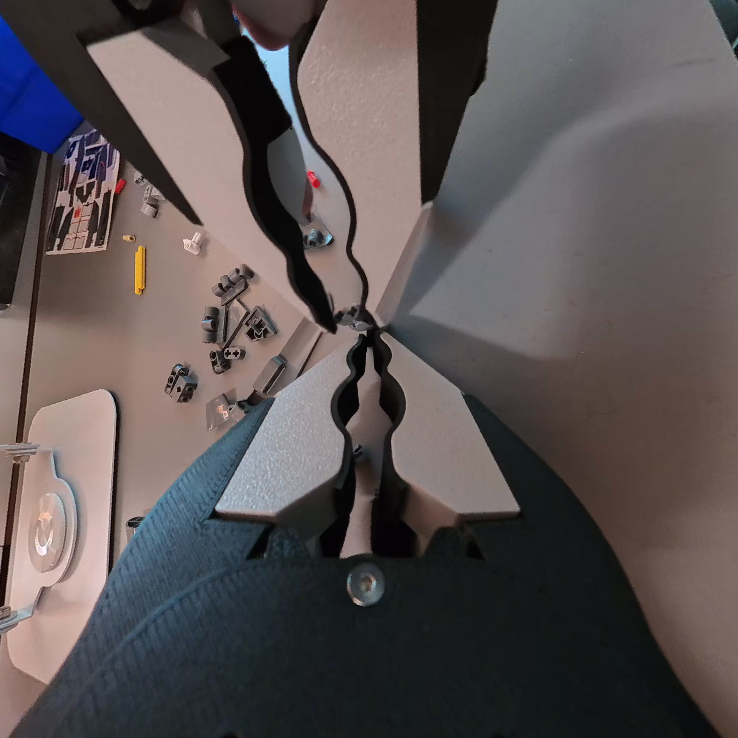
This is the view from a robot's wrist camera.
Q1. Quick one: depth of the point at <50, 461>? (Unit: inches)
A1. 11.1 in

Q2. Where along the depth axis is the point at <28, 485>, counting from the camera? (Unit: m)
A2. 0.303 m

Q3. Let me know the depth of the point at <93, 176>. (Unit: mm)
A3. 336 mm

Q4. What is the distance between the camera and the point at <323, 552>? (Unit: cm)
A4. 15.1 cm

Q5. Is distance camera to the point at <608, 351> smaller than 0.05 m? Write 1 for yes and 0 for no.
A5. 0

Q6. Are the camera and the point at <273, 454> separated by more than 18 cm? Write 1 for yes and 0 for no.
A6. 0

